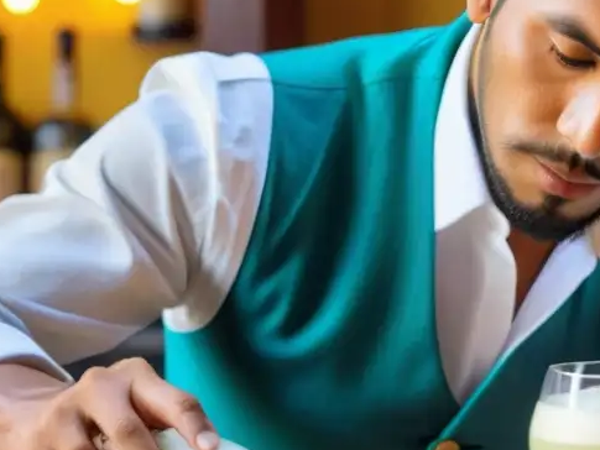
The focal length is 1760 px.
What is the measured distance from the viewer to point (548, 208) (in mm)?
1642

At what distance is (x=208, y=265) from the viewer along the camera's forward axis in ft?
6.04

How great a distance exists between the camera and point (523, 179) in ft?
5.35

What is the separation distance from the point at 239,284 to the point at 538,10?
0.47m

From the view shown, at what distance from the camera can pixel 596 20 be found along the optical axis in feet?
4.89

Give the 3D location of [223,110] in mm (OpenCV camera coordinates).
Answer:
(-78, -117, 1807)

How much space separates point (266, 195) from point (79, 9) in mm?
1922

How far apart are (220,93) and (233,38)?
57.5 inches

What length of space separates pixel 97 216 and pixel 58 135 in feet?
5.51

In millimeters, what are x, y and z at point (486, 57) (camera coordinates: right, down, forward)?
(181, -163, 1710)

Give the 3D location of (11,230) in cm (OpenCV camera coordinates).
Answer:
(-28, 1, 173)

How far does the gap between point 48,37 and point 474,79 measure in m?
1.96

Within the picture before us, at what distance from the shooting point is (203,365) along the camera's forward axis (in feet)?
6.26

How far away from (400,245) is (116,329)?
30 centimetres

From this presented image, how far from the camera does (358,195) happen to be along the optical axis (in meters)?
1.85

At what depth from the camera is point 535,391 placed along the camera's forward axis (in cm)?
179

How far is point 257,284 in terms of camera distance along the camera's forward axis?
1839 mm

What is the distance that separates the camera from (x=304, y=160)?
183 centimetres
